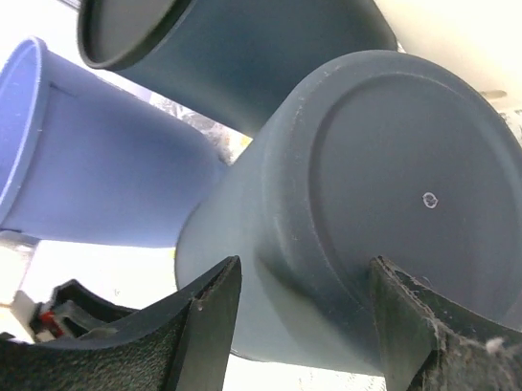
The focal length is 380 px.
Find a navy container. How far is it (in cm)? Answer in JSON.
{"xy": [99, 168], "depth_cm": 41.9}
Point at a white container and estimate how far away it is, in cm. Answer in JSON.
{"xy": [520, 40], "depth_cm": 27.5}
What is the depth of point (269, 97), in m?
0.358
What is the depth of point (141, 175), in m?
0.463
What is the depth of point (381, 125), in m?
0.164
